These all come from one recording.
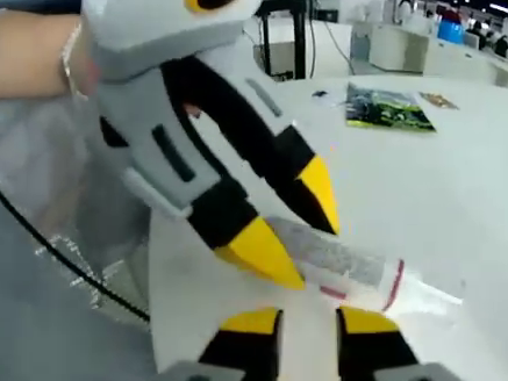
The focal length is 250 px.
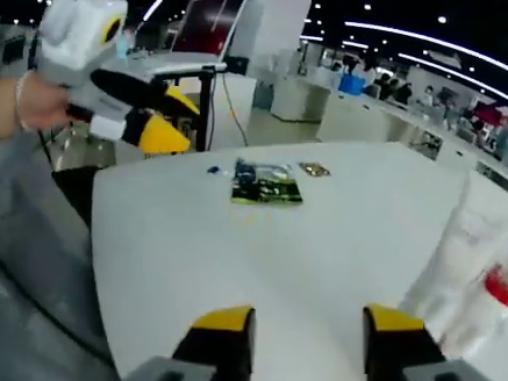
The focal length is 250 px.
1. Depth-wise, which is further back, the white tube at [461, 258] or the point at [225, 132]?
The point at [225, 132].
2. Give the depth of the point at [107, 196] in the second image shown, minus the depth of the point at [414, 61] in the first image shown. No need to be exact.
-91 inches.
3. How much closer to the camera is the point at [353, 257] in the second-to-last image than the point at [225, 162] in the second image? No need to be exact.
16 inches.
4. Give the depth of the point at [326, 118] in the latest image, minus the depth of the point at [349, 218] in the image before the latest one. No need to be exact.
108 inches.
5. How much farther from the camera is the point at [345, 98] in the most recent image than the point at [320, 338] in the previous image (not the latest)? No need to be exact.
99 inches.
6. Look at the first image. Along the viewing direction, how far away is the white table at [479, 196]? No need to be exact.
6 inches.
